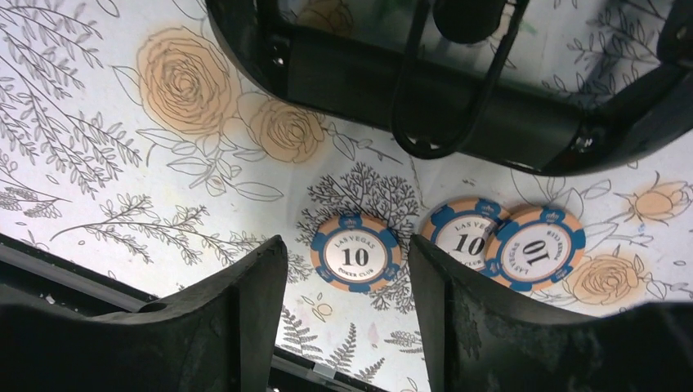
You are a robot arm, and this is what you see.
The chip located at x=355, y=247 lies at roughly 6 in from the camera.
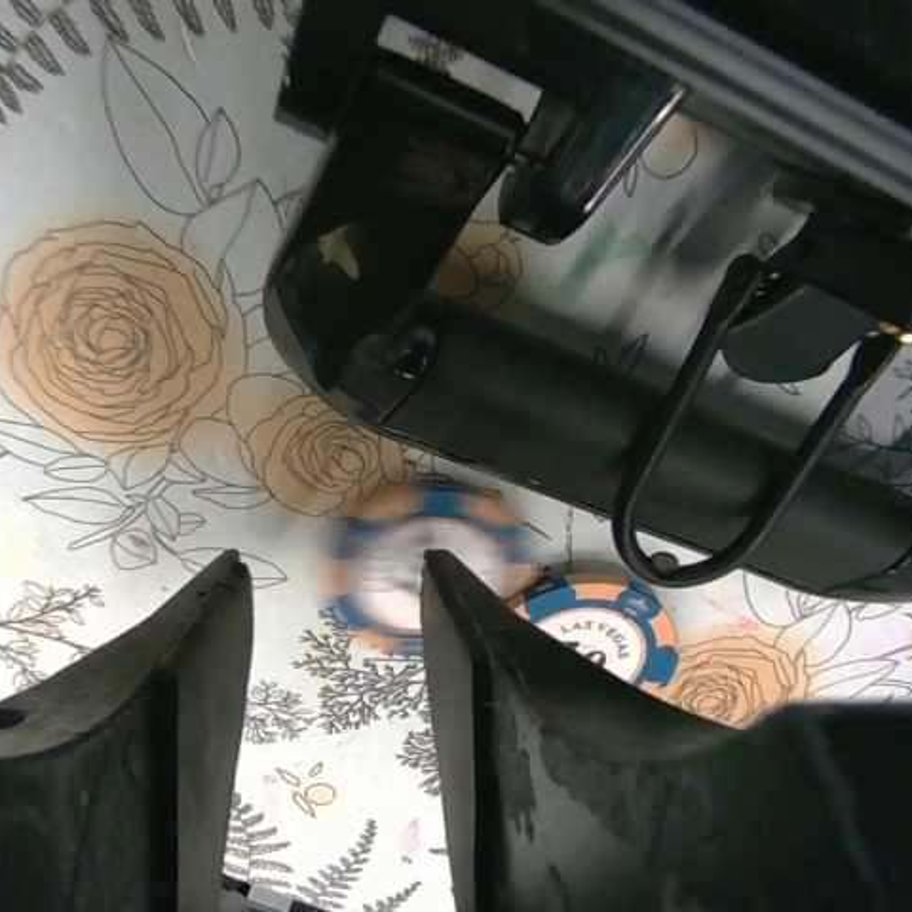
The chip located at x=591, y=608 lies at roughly 6 in from the camera.
